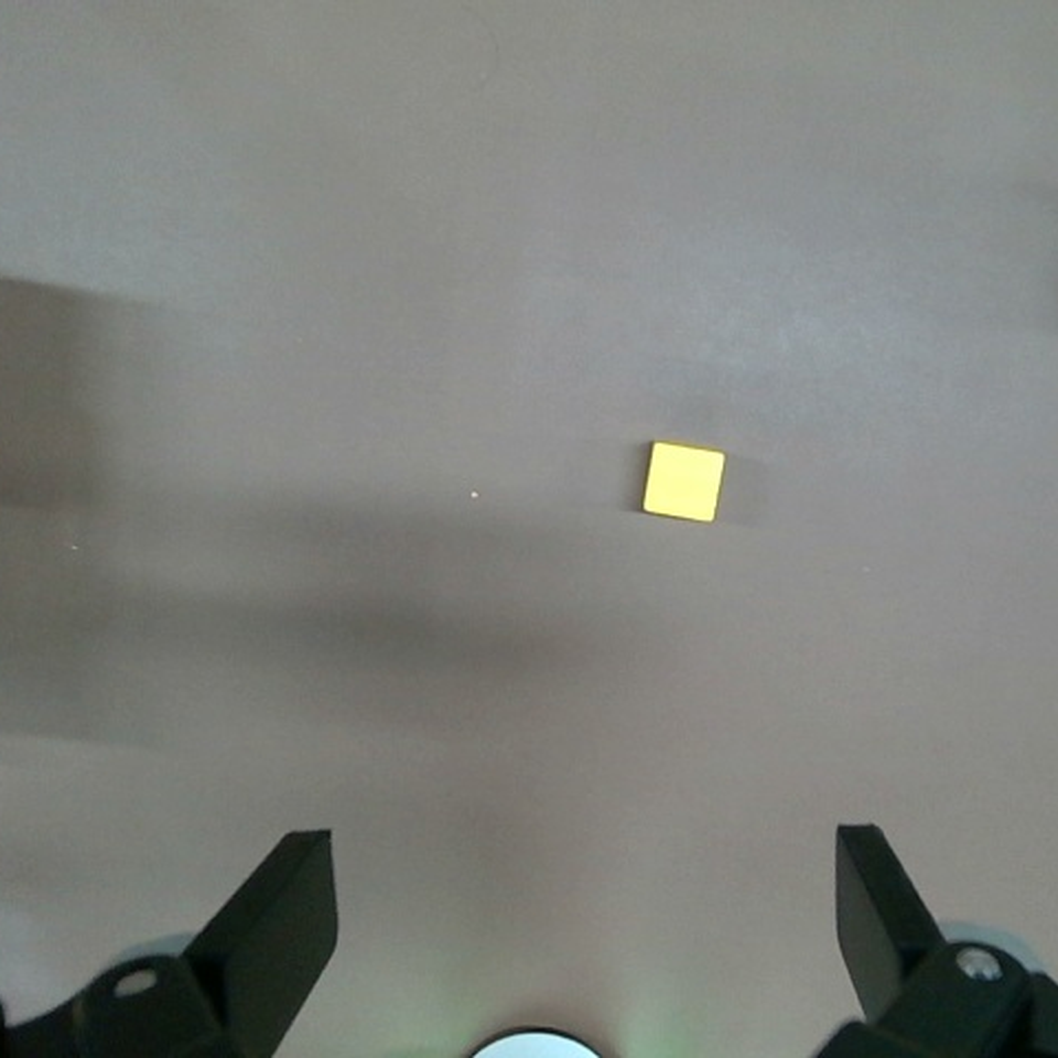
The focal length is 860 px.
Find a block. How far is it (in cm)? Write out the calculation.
Pixel: (682, 479)
Endpoints: (644, 475), (722, 488)
Size in pixels = sqrt((722 - 644)^2 + (488 - 475)^2) = 79 px
Physical size ≈ 5.6 cm
Depth = focal length * physical size / size in pixels = 860 * 5.6 / 79 = 61.0 cm
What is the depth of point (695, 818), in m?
0.687
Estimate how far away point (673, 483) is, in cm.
59.9
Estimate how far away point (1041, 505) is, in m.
0.644
